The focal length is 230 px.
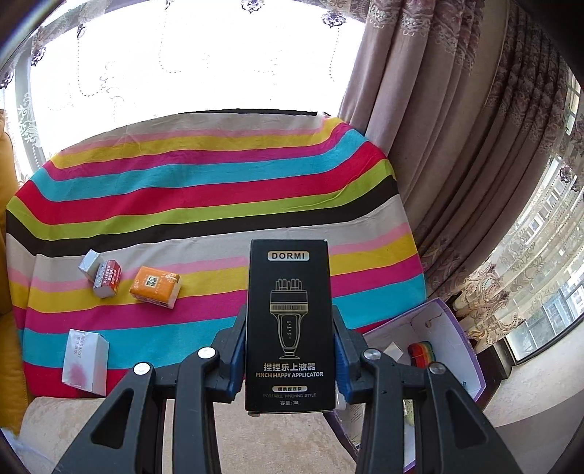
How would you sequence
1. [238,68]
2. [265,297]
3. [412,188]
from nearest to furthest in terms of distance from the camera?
1. [265,297]
2. [238,68]
3. [412,188]

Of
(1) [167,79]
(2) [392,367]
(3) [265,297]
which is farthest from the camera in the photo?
(1) [167,79]

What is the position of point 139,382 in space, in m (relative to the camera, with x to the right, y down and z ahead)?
(-0.050, 0.044, 0.054)

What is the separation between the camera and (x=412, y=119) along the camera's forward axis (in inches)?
14.96

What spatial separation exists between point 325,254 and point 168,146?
555mm

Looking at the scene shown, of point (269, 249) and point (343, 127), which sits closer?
point (269, 249)

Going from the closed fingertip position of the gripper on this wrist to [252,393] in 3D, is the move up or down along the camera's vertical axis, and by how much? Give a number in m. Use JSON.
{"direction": "down", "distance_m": 0.023}

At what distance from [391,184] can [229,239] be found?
13.79 inches

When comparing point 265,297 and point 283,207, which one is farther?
point 283,207

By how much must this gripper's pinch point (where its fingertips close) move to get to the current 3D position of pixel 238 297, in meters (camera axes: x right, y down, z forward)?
(-0.076, 0.031, 0.203)

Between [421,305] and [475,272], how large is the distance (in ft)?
2.945

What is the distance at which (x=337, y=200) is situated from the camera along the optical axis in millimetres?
516

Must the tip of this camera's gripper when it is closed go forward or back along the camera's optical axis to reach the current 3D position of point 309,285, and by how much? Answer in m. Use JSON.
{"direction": "back", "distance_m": 0.028}

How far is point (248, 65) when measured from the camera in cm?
43.2

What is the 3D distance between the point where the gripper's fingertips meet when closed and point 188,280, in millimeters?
262

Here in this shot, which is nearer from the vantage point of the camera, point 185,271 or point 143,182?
point 185,271

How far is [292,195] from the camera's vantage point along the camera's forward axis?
51.5 centimetres

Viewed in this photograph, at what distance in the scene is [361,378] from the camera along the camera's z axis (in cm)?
6.9

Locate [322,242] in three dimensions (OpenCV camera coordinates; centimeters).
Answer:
(1.7, -0.5, 11.0)

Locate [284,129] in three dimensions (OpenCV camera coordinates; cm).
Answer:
(-0.7, -35.4, 57.6)

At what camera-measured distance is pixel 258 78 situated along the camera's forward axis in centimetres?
47.3

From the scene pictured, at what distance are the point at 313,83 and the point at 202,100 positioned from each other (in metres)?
0.319

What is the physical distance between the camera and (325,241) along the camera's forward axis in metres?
0.110

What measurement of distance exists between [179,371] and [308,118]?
2.309 feet

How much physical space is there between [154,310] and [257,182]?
36.7 centimetres

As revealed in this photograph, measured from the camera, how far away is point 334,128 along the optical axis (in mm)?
531

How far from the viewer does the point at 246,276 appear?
360 millimetres
